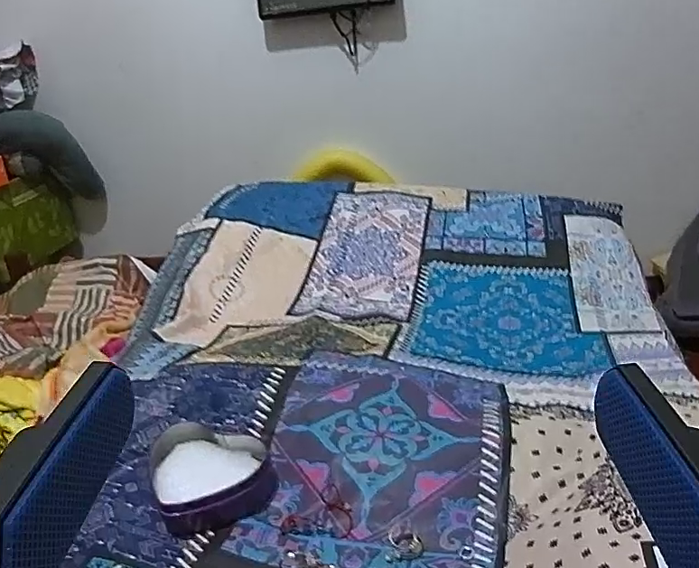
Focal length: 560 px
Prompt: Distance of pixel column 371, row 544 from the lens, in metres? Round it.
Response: 0.37 m

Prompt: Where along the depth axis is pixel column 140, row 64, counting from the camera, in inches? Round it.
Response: 63 in

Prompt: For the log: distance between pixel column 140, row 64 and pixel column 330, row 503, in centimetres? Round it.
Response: 162 cm

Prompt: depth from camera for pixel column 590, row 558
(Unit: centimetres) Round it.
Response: 29 cm

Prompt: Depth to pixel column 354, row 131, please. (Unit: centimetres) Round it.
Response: 159 cm

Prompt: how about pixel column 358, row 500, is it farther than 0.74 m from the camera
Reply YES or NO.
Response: NO

